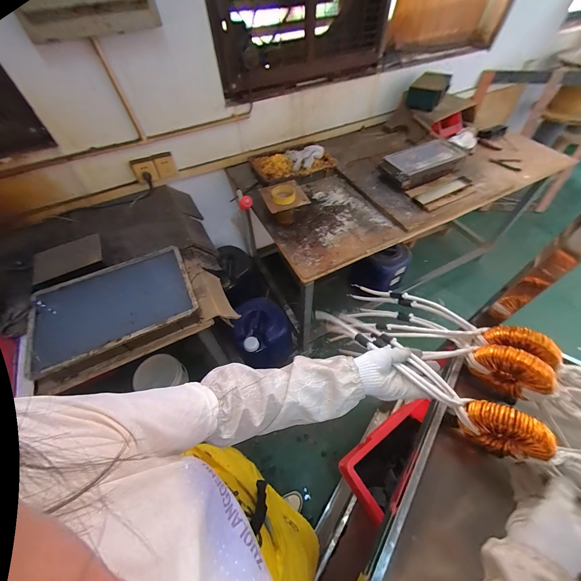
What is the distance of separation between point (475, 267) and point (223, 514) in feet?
6.448

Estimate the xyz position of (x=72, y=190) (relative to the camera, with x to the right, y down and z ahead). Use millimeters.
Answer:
(-933, -426, 1112)

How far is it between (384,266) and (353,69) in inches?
41.04

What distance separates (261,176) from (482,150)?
3.928 feet

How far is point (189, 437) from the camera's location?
0.300m

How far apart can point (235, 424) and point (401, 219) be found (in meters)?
0.982

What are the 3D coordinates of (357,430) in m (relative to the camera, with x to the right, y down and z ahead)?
(0.315, 0.661, 1.229)

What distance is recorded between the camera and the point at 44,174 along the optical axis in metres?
1.047

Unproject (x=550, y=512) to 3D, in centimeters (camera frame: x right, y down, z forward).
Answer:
(32.4, 27.7, 32.4)

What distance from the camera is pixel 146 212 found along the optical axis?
3.852 ft

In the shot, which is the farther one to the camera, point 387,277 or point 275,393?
point 387,277

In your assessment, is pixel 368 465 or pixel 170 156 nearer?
pixel 368 465

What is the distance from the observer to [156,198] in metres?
1.183

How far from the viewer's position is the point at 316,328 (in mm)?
1431

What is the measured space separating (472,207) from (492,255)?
83.2 cm

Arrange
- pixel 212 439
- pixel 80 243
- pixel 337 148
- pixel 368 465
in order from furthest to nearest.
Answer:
1. pixel 337 148
2. pixel 80 243
3. pixel 368 465
4. pixel 212 439

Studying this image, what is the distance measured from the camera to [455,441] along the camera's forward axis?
46.5 centimetres

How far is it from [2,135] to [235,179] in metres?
0.848

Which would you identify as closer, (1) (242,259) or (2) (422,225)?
(2) (422,225)

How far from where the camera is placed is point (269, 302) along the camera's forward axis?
4.487ft

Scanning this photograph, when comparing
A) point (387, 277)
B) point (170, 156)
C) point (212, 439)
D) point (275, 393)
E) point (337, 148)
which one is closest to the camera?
point (212, 439)

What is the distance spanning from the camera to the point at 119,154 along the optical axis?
1.082 m

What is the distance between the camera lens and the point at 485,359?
1.516 feet
